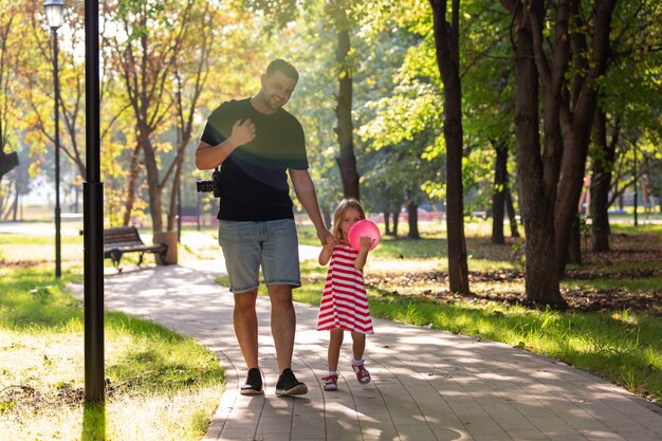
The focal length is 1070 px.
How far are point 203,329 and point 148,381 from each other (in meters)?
3.59

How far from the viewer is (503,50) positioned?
23.8 metres

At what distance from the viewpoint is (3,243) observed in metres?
40.5

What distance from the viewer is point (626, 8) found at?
19.6m

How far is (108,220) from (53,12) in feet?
73.4

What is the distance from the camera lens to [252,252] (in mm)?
6938

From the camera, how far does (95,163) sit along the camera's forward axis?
6562mm

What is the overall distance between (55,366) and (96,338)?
2.32 metres

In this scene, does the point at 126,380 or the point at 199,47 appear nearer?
the point at 126,380

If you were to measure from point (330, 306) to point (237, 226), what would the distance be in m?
0.89

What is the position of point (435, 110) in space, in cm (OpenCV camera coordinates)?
(226, -239, 2330)

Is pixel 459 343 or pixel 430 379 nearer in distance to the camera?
pixel 430 379

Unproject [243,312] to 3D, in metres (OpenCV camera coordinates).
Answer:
(-0.57, 0.61, 7.05)

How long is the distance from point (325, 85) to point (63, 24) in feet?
58.4

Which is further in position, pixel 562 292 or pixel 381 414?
pixel 562 292

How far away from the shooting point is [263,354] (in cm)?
903

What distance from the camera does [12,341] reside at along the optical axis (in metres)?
10.5

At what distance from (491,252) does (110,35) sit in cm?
1198

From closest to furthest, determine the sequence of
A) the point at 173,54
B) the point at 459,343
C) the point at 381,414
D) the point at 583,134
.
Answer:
the point at 381,414, the point at 459,343, the point at 583,134, the point at 173,54

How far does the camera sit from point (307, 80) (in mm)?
46844

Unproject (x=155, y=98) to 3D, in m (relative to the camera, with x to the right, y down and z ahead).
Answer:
(-5.19, -3.60, 31.75)

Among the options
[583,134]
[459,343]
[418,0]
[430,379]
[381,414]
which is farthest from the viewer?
[418,0]

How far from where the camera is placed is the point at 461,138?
617 inches
